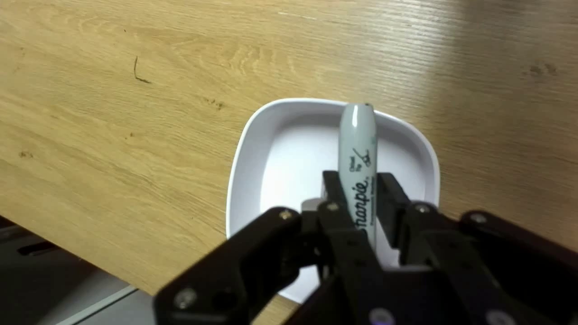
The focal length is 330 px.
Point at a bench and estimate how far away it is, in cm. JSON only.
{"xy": [136, 136], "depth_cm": 41.7}
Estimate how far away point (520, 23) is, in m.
0.27
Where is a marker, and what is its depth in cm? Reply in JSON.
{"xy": [357, 139], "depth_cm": 15.9}
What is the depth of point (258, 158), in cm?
33.5
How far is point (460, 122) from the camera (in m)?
0.29
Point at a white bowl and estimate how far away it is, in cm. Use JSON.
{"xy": [248, 178], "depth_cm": 32.6}
